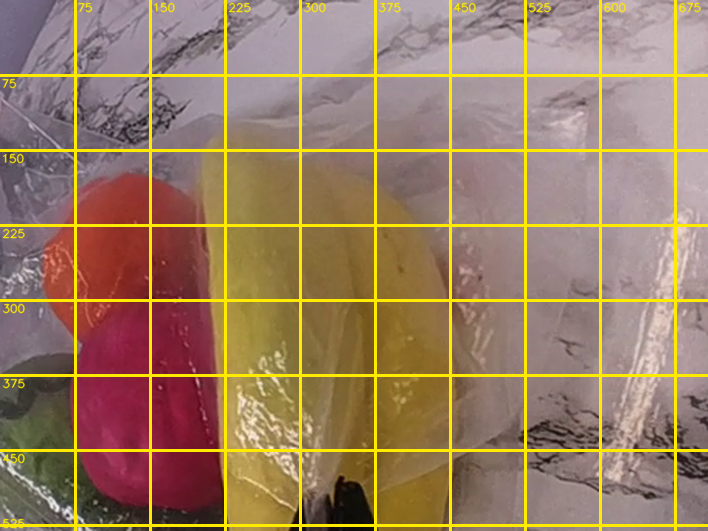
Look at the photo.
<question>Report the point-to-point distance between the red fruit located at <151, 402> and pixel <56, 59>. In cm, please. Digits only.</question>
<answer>52.7</answer>
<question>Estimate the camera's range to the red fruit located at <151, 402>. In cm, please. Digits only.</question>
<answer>14.3</answer>
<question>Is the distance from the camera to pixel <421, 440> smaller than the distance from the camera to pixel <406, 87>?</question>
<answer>Yes.</answer>
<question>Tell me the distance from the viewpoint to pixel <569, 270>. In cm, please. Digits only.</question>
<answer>14.6</answer>
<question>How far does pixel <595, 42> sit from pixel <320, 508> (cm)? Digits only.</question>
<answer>16.1</answer>
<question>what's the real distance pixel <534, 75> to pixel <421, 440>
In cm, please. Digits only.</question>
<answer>12.3</answer>
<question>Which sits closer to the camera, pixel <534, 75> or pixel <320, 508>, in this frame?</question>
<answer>pixel <320, 508></answer>
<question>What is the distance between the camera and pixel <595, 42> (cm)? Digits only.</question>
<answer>15.7</answer>
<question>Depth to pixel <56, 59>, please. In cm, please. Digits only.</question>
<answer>50.4</answer>
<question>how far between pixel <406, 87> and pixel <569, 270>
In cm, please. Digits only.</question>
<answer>9.8</answer>
